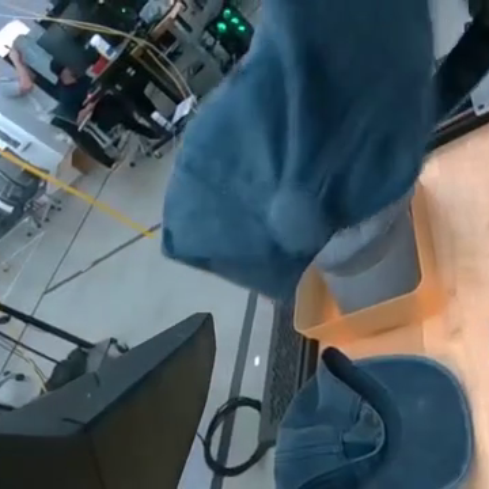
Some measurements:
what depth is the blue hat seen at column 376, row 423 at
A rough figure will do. about 19 inches
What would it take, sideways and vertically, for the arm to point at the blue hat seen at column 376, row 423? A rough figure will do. right 2 inches / down 11 inches
